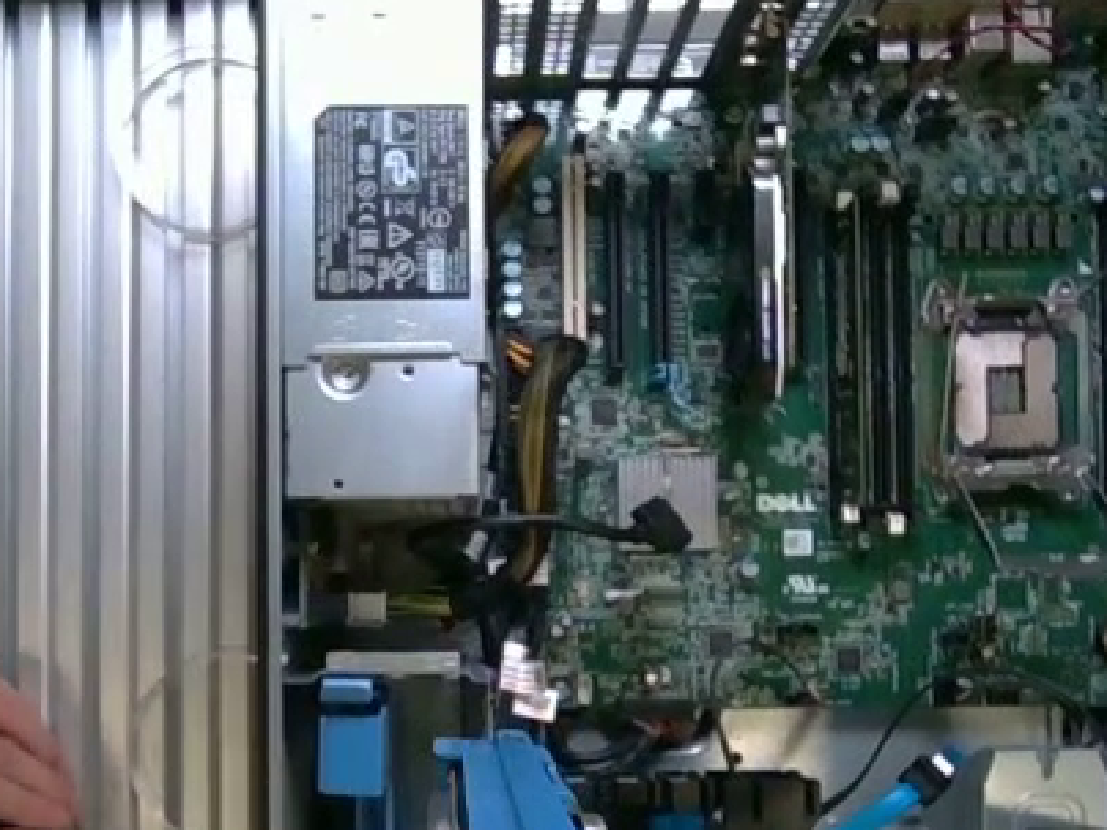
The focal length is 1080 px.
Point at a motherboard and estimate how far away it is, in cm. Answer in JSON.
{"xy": [933, 469], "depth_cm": 49.0}
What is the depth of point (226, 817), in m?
0.52
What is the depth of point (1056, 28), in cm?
47.4
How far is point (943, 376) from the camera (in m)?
0.49
